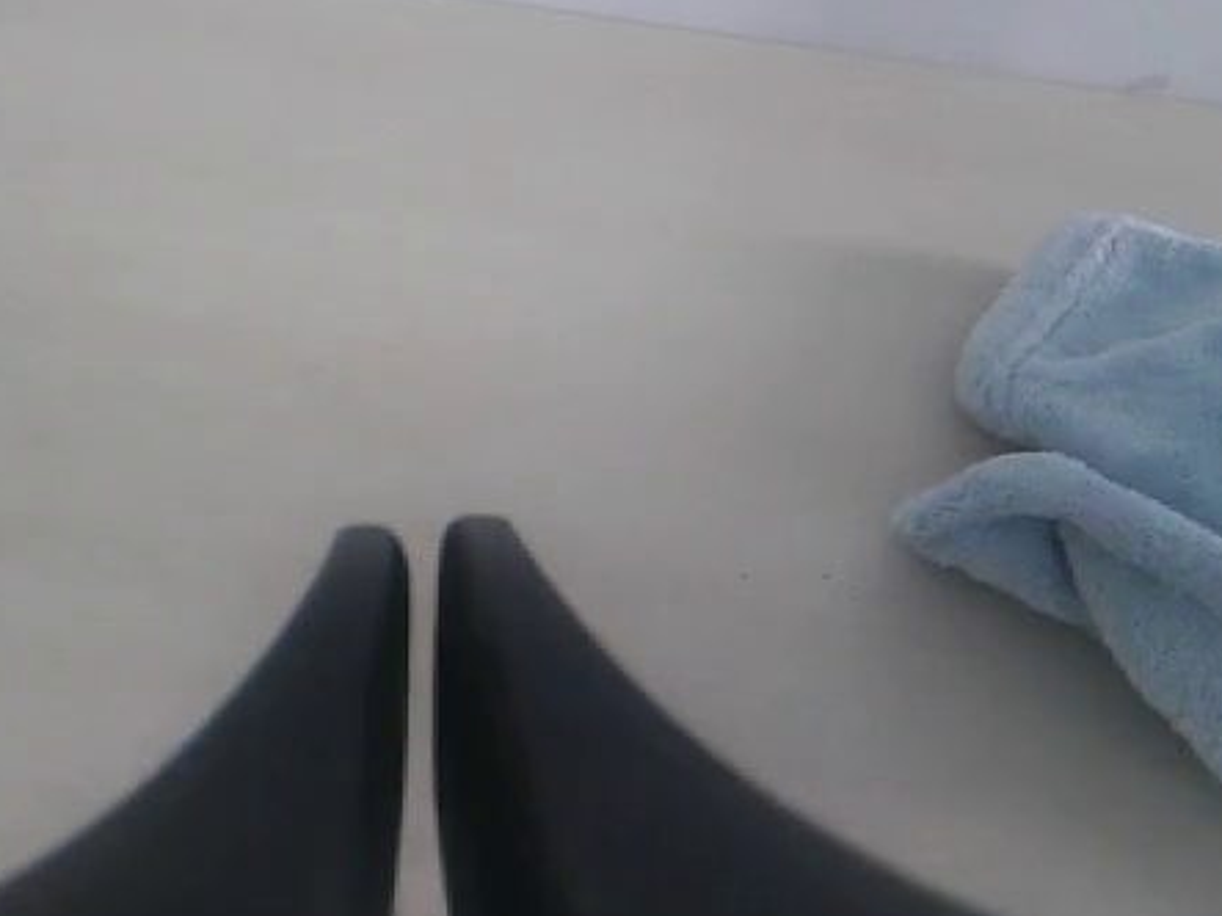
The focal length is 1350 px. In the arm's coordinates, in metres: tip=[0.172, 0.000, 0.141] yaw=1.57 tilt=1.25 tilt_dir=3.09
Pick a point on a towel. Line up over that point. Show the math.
Towel: pixel (1115, 533)
Where the gripper would land: below the image
Gap right in the image ≈ 0.184 m
Gap up in the image ≈ 0.150 m
Image right, in the arm's axes = (cos(yaw), sin(yaw)) = (cos(1.57), sin(1.57)) = (0.001, 1.000)
Image up, in the arm's axes = (-sin(yaw), cos(yaw)) = (-1.000, 0.001)
Move = gap right * image right + gap up * image up = 0.184 * (0.001, 1.000) + 0.150 * (-1.000, 0.001) = (-0.150, 0.184) m
New position = tip + move = (0.172, 0.000) + (-0.150, 0.184) = (0.022, 0.184) m
Length of the move = sqrt((-0.150)^2 + 0.184^2) = 0.237 m
Lined up before moving (within 0.02 m)? 0.237 >= 0.02, so no
